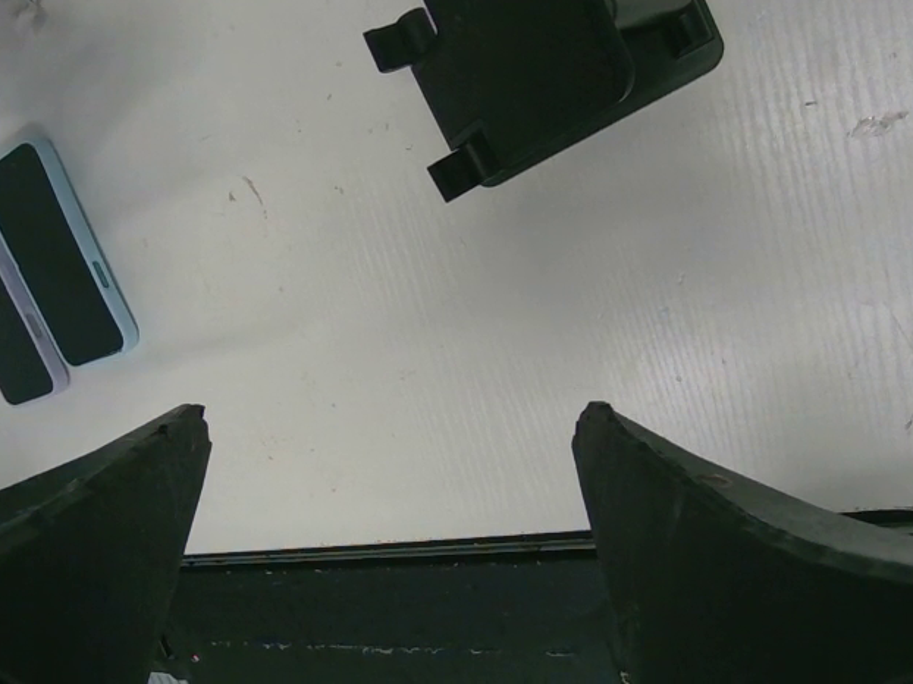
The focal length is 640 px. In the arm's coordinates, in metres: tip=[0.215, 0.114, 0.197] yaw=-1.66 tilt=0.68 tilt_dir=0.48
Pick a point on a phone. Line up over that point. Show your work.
Phone: pixel (37, 213)
Where the gripper would land: (548, 264)
Gap right in the picture ≈ -0.336 m
Gap up in the picture ≈ 0.012 m
Picture right, in the arm's axes = (cos(yaw), sin(yaw)) = (cos(-1.66), sin(-1.66)) = (-0.089, -0.996)
Picture up, in the arm's axes = (-sin(yaw), cos(yaw)) = (0.996, -0.089)
Move = gap right × picture right + gap up × picture up = -0.336 × (-0.089, -0.996) + 0.012 × (0.996, -0.089) = (0.042, 0.334) m
Goal = tip + move = (0.215, 0.114) + (0.042, 0.334) = (0.257, 0.448) m
Length of the move = √(0.042² + 0.334²) = 0.337 m
Lined up before the move (within 0.02 m)? 0.337 ≥ 0.02, so no
